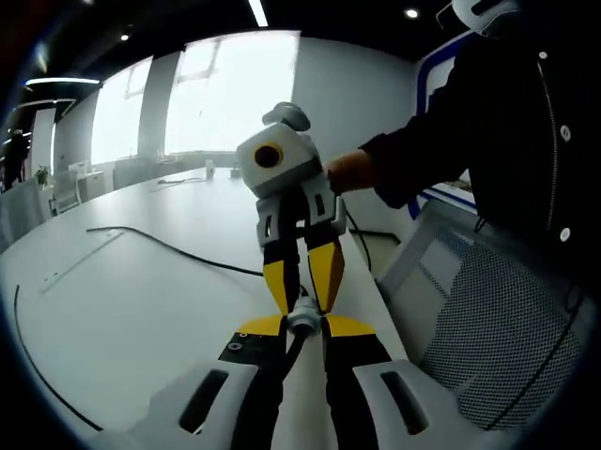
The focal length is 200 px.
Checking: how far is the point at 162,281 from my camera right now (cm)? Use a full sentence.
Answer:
The camera sees the point at 162,281 at a depth of 23.8 centimeters.
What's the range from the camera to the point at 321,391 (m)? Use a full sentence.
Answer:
In this image, the depth of the point at 321,391 is roughly 0.135 meters.
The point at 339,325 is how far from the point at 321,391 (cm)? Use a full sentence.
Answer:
Going straight from the point at 321,391 to the point at 339,325 covers 10.8 centimeters.
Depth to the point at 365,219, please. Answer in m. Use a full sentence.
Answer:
The depth of the point at 365,219 is 2.599 meters.
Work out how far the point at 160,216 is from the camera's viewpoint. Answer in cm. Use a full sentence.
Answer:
Looking through the camera, the point at 160,216 is about 47.6 centimeters away.
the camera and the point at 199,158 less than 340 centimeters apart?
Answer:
Yes
